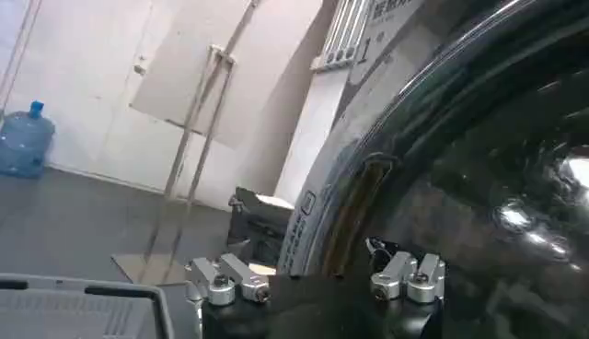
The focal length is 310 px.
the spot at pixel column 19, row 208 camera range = 1.56m
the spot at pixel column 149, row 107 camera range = 1.27m
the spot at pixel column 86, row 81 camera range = 2.66m
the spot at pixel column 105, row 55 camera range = 2.69m
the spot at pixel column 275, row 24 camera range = 1.41m
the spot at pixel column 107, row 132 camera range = 2.82m
